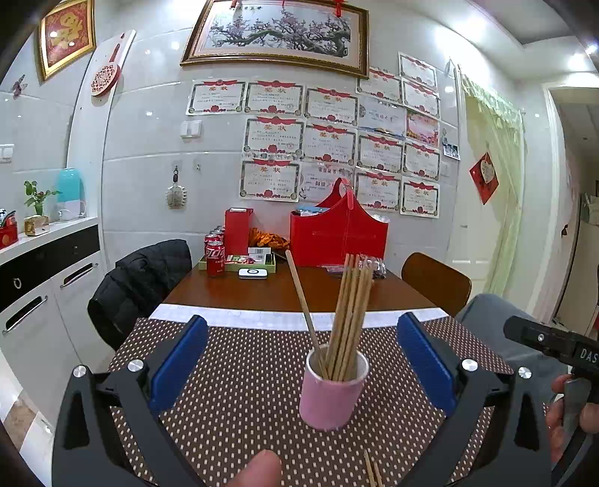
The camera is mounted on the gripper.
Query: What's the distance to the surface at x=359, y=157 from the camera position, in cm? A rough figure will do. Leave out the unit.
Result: 104
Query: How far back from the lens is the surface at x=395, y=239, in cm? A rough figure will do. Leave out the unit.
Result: 118
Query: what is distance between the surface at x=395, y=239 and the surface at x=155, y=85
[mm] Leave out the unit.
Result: 1543
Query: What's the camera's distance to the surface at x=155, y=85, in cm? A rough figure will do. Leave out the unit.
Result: 78
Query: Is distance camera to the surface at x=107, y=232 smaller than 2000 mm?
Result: Yes.
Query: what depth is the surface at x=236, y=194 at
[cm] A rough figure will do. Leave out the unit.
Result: 101
